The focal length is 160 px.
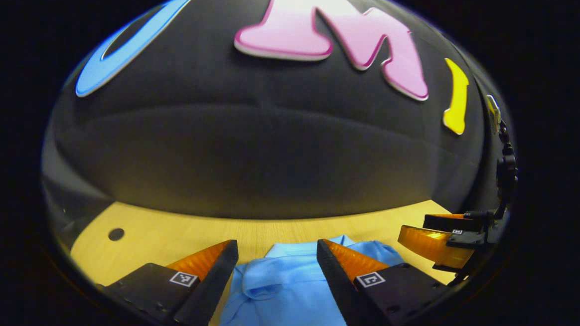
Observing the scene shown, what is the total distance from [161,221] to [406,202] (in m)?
0.618

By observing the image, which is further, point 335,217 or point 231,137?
point 335,217

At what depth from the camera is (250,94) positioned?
163 mm

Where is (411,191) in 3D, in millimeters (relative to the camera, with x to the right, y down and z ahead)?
(320, 76, 325)

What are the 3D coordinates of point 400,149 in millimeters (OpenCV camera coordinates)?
(201, -31, 243)

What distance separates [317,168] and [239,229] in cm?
19.4

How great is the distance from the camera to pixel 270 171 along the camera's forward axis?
0.225 m

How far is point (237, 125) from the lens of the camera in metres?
0.180

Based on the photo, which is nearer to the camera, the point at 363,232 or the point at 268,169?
the point at 268,169

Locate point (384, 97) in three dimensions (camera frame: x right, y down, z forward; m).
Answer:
(0.141, -0.113, 0.191)

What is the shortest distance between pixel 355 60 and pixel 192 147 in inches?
9.94

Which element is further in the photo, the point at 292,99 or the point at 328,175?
the point at 328,175

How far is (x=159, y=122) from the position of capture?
0.151 metres

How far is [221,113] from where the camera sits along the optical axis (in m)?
0.167

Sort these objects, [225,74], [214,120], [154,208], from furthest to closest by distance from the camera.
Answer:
1. [154,208]
2. [214,120]
3. [225,74]

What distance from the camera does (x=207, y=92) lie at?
14.9 centimetres

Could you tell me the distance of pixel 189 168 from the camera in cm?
20.2

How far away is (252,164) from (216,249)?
0.135 meters

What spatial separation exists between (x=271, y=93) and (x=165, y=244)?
31.9 centimetres

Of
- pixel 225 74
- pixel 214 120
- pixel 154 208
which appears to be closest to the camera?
pixel 225 74

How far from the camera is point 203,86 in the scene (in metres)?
0.144

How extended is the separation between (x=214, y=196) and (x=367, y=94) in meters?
0.292

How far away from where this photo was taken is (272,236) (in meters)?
0.263
